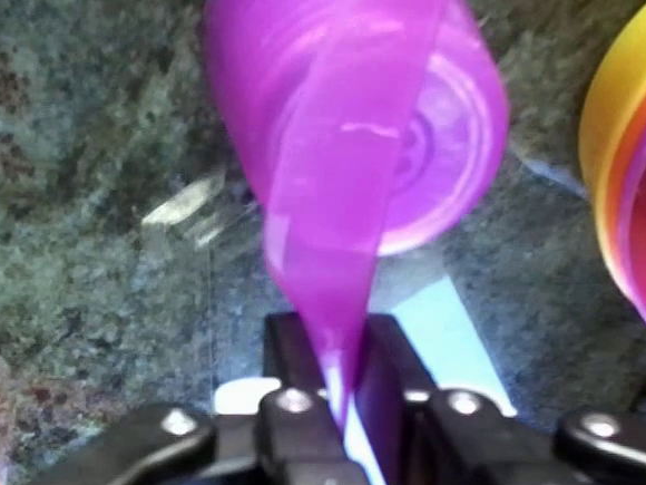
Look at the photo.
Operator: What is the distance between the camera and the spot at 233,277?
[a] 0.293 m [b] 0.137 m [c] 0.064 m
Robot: a
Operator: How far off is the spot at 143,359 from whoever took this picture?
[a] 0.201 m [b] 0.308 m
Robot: b
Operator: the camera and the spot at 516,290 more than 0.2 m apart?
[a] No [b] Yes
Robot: b
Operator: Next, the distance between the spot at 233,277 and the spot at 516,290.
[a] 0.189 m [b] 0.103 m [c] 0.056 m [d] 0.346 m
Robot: b
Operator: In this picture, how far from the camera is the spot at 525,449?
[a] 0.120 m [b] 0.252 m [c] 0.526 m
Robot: a
